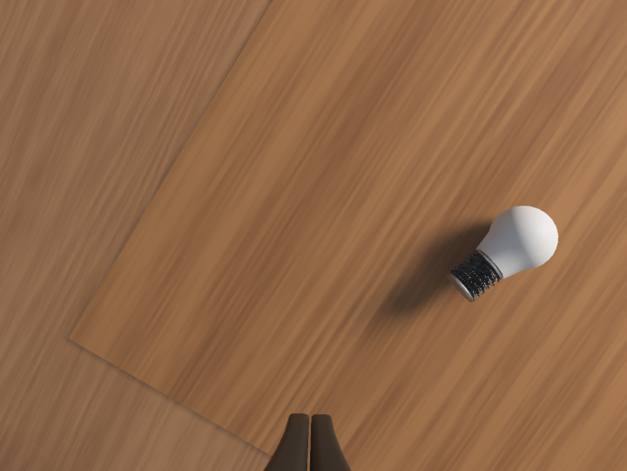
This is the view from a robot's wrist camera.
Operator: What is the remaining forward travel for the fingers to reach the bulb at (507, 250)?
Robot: around 4.8cm
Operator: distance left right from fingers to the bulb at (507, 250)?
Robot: right 8.0cm
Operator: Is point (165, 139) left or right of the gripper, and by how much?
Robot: left 6.5cm
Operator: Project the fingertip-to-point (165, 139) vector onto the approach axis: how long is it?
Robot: around 6.8cm
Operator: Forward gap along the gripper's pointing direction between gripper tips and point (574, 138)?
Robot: around 7.6cm
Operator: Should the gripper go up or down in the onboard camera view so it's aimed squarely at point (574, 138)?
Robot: up
